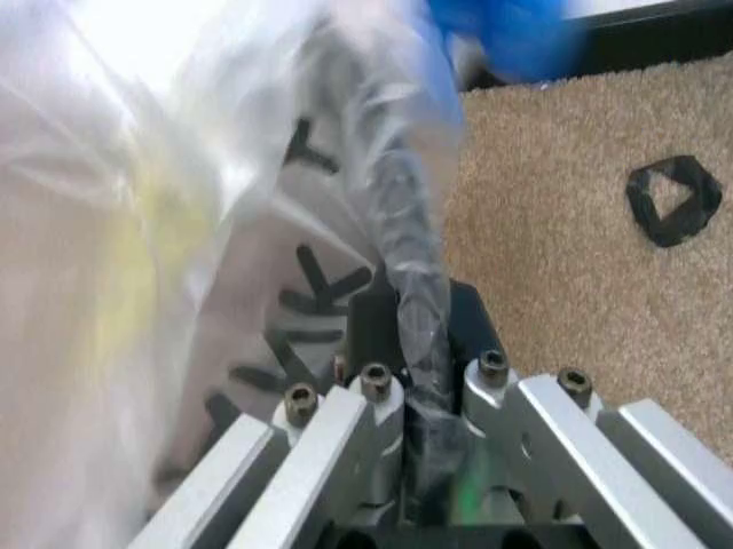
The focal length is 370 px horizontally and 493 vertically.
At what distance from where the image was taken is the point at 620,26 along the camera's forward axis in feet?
1.100

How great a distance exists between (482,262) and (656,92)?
0.666 ft

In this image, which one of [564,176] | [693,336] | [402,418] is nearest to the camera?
[402,418]

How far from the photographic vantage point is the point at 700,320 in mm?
284

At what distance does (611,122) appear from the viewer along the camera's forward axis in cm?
35.2

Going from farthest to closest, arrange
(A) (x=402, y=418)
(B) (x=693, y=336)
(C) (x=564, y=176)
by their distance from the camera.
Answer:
(C) (x=564, y=176) → (B) (x=693, y=336) → (A) (x=402, y=418)

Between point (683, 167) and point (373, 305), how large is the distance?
355mm

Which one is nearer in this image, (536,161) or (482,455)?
(482,455)

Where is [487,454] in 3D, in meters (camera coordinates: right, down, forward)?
(0.030, 0.032, 0.090)

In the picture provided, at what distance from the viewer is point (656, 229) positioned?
313 millimetres

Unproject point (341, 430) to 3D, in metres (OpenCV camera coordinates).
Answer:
(-0.004, 0.022, 0.070)

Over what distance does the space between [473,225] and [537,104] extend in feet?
0.395

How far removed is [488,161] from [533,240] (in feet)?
0.258

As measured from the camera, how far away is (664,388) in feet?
0.913

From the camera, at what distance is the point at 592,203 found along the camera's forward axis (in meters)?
0.337

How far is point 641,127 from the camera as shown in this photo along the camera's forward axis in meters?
0.342

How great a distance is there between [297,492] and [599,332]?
32.0 centimetres

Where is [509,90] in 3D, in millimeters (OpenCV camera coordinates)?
(156, -150, 396)

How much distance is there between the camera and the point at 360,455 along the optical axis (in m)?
0.075

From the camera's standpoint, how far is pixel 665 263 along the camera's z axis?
30.3 centimetres

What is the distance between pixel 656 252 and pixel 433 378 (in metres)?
0.317

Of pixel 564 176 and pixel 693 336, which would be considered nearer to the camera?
pixel 693 336
